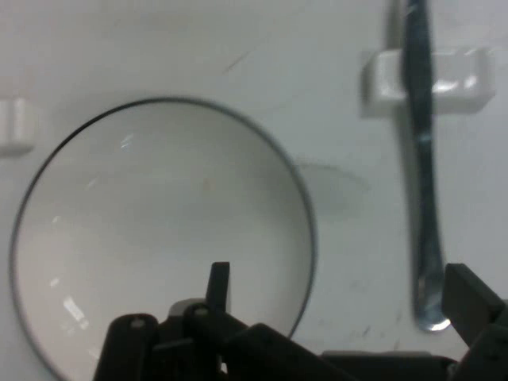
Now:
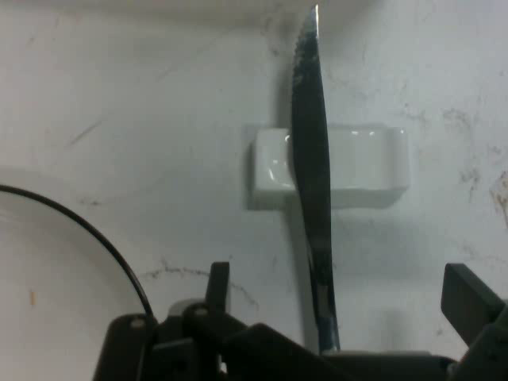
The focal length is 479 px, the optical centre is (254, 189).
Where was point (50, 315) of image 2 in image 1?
[220, 196]
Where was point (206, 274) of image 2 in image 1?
[333, 166]
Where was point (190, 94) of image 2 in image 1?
[314, 27]
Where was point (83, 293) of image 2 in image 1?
[243, 181]
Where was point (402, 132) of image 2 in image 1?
[489, 52]
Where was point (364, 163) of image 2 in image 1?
[461, 76]
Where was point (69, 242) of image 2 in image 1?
[230, 144]
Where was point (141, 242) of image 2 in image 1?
[282, 144]
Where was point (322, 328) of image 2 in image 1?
[425, 203]
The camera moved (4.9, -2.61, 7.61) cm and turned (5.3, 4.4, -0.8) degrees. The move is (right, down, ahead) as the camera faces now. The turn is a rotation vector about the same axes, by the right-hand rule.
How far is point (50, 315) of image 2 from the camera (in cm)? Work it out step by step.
In image 1: (220, 196)
Lens distortion: small
Without the rotation = (220, 196) rotated by (-5.3, -4.4, 0.8) degrees = (182, 240)
Disparity in x = 182 - 50 = 132 px
Pixels from centre = 182 - 254 = -72 px
Depth = (focal length * move right - pixels from centre * move ahead) / disparity = (479 * 4.9 - (-72) * 7.61) / 132 = (2347.1 - (-547.92)) / 132 = 2895.02 / 132 = 21.9 cm
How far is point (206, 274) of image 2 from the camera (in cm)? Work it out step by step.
In image 1: (333, 166)
Lens distortion: small
Without the rotation = (333, 166) rotated by (-5.3, -4.4, 0.8) degrees = (296, 211)
Disparity in x = 296 - 206 = 90 px
Pixels from centre = 296 - 254 = 42 px
Depth = (focal length * move right - pixels from centre * move ahead) / disparity = (479 * 4.9 - 42 * 7.61) / 90 = (2347.1 - 319.62) / 90 = 2027.48 / 90 = 22.5 cm
